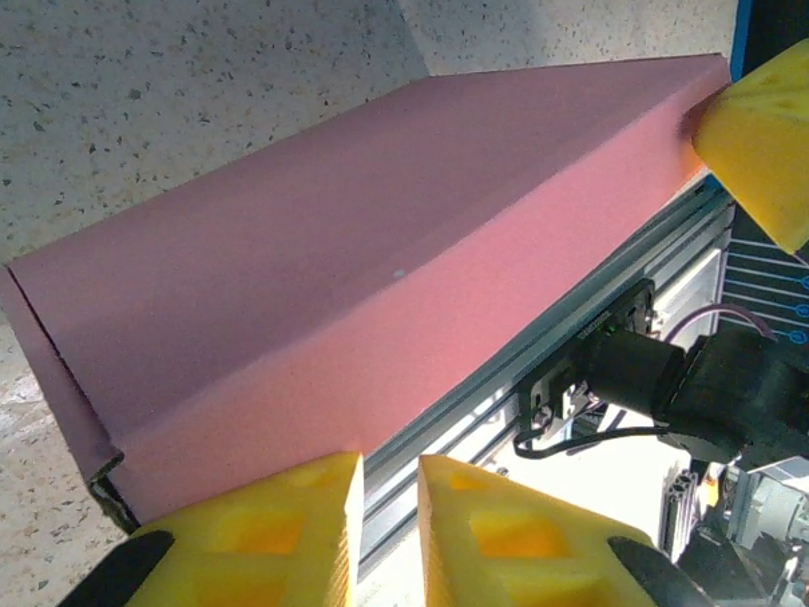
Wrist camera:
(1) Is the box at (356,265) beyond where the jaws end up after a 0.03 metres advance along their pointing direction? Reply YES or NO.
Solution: NO
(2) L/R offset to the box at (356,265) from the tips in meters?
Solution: left 0.006 metres
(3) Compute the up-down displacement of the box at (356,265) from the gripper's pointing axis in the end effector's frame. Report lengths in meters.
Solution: up 0.034 metres
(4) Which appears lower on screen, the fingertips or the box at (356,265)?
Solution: the fingertips
